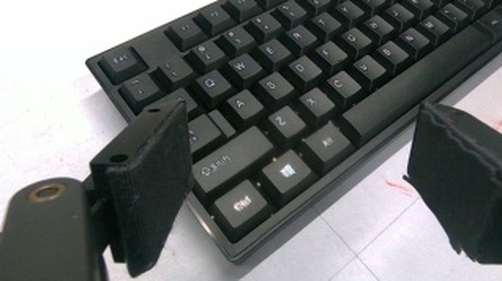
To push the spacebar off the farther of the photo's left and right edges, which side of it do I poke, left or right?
right
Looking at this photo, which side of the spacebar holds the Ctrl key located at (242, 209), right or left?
left
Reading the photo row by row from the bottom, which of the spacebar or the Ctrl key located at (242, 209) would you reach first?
the Ctrl key
